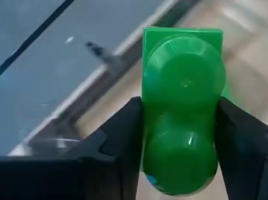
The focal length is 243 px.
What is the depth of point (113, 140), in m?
0.065
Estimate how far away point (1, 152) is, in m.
1.505
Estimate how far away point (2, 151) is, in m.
1.500
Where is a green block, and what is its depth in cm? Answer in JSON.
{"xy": [182, 111], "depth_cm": 8.7}
